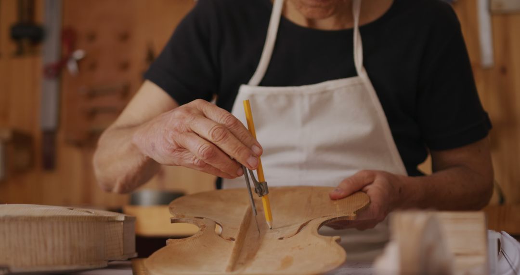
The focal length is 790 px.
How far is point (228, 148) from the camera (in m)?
1.004
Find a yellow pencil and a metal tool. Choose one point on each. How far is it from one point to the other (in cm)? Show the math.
Yellow pencil: at (260, 168), depth ≈ 105.4 cm
Metal tool: at (258, 190), depth ≈ 103.7 cm
Difference in the image plane ≈ 2.9 cm
Depth difference = 105.4 - 103.7 = 1.7 cm
Distance = sqrt(difference in the image plane^2 + depth difference^2) = sqrt(2.9^2 + 1.7^2) = 3.4 cm
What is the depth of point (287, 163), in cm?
133.2
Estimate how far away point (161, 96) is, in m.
1.366
